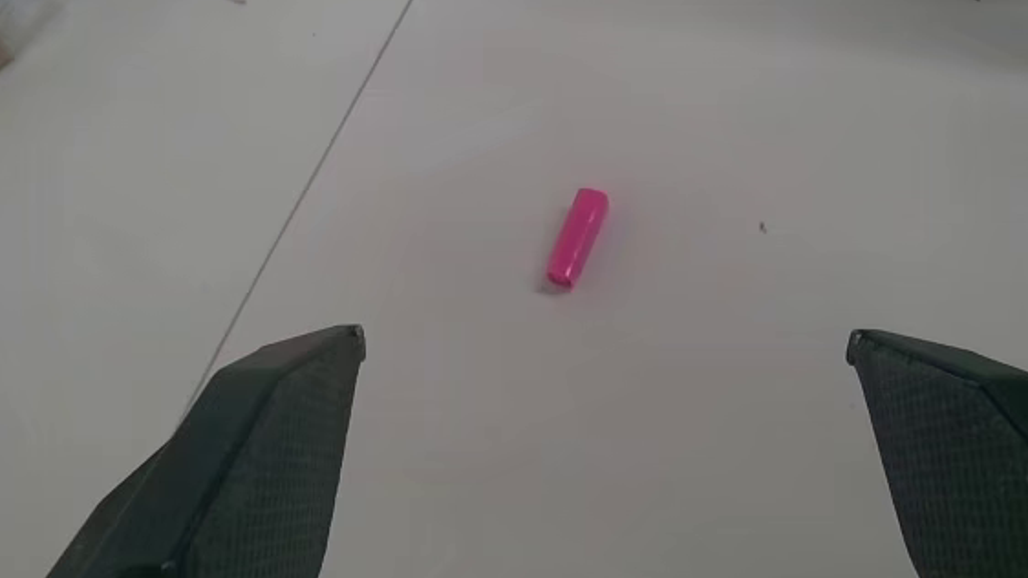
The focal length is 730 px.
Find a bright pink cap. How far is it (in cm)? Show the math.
Location: (588, 211)
Endpoints: (556, 284), (597, 190)
Size in the image = √((597 − 556)² + (284 − 190)²) = 103 px
Actual size ≈ 3.2 cm
Distance = focal length × actual size ÷ size in the image = 730 × 3.2 ÷ 103 = 22.7 cm
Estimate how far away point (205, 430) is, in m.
0.07
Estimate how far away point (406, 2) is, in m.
0.31
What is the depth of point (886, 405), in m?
0.09
